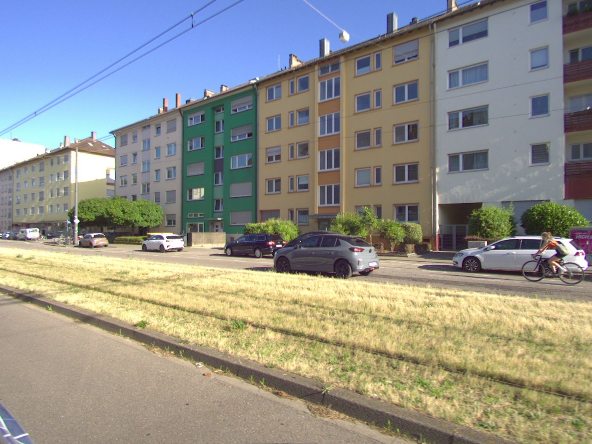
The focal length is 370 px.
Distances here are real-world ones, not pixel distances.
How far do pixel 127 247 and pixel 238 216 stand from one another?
11.8 meters

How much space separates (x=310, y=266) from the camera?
1276 centimetres

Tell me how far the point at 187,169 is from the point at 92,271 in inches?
1275

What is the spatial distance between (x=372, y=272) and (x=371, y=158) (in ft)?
59.8

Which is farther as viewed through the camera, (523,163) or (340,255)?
(523,163)

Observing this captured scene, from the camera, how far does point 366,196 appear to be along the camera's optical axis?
28.5m

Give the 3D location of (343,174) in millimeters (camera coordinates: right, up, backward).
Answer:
(3817, 3654, -29583)

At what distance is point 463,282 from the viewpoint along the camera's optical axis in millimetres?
11854

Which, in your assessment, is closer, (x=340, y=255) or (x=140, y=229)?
(x=340, y=255)

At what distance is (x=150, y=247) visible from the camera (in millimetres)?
29878

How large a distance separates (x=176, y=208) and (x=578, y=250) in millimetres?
38520

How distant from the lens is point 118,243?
41547 mm

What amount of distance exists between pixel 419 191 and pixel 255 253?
12247mm

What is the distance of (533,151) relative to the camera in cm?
2229

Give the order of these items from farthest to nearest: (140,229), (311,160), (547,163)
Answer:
(140,229) > (311,160) > (547,163)

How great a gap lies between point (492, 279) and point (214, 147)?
108ft

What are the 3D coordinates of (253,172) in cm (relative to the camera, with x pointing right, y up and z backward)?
(-414, 466, -3581)

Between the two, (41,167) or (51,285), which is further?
(41,167)

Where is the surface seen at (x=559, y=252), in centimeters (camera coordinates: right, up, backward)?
(954, -108, -1370)

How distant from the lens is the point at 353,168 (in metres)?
29.3

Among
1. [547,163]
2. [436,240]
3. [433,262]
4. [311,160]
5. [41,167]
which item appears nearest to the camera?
[433,262]

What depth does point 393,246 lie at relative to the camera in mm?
11745

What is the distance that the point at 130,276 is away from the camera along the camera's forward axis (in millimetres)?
10230
